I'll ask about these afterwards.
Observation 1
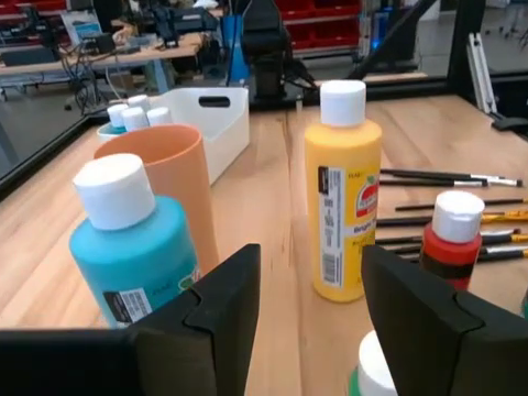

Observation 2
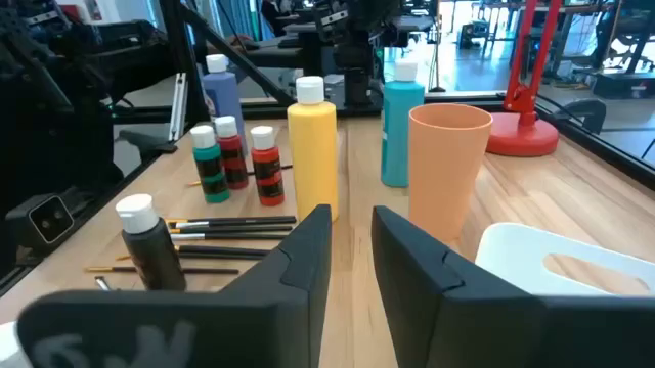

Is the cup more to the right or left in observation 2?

Right.

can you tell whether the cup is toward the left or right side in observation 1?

Left.

